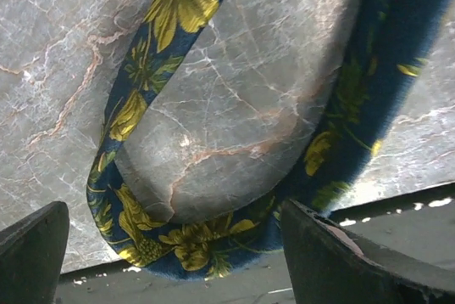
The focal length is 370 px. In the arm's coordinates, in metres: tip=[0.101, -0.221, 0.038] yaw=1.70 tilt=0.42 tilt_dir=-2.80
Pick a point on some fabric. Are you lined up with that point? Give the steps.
Fabric: at (182, 251)
Where the gripper would land: (178, 174)
Offset right in the picture ~ 0.003 m
Offset up in the picture ~ -0.038 m
Picture right, in the arm's axes = (cos(yaw), sin(yaw)) = (cos(1.70), sin(1.70)) = (-0.129, 0.992)
Picture up, in the arm's axes = (-sin(yaw), cos(yaw)) = (-0.992, -0.129)
Move = offset right * picture right + offset up * picture up = 0.003 * (-0.129, 0.992) + (-0.038) * (-0.992, -0.129) = (0.037, 0.008) m
New position = tip + move = (0.101, -0.221) + (0.037, 0.008) = (0.138, -0.213) m
Distance to move = sqrt(0.037**2 + 0.008**2) = 0.038 m
Lined up (within 0.02 m)? 0.038 >= 0.02, so no
